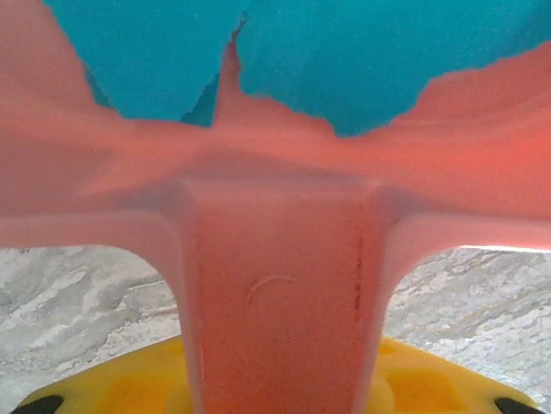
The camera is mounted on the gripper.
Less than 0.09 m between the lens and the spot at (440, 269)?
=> No
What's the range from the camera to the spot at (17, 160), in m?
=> 0.067 m
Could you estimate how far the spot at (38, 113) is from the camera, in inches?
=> 2.9 in
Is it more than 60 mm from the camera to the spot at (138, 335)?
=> Yes
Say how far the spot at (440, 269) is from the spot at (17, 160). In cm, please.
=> 10.2 cm
